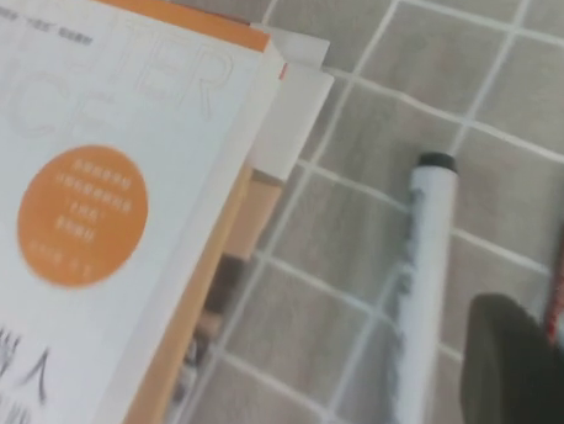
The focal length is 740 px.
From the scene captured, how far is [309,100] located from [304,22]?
3.7cm

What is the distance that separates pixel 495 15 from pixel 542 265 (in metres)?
0.100

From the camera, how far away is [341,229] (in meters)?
0.280

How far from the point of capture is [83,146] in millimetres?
271

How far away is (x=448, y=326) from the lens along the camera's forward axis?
260mm

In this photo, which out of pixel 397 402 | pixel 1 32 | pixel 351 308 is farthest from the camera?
pixel 1 32

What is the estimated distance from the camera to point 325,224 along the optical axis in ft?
0.927

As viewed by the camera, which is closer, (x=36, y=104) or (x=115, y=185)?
(x=115, y=185)

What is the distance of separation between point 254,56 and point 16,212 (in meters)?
0.103

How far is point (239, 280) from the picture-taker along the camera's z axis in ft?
0.935

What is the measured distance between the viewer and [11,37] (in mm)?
296

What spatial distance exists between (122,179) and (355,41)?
11.1 centimetres

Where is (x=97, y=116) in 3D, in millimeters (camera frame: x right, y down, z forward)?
(-67, -35, 273)

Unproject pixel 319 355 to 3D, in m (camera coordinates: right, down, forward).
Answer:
(0.014, 0.052, 0.268)

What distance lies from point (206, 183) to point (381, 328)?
0.265 ft

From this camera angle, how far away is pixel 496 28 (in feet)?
0.946

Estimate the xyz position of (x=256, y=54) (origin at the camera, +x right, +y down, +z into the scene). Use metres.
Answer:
(-0.009, -0.055, 0.262)

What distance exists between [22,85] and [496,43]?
0.597ft

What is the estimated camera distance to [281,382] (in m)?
0.269

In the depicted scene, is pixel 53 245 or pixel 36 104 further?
pixel 36 104

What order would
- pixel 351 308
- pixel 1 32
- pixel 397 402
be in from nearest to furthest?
pixel 397 402 → pixel 351 308 → pixel 1 32

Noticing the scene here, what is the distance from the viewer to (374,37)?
30.2cm

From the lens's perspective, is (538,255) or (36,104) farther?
(36,104)
